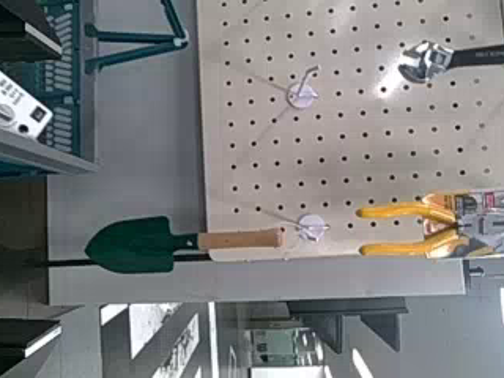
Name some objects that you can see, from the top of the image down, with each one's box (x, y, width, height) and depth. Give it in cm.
teal metal bracket: [85, 0, 104, 74]; 37.9 cm
white pegboard hook: [287, 65, 34, 44]; 45.2 cm
yellow handled pliers: [356, 202, 113, 56]; 34.2 cm
white pegboard hook: [296, 214, 35, 29]; 43.7 cm

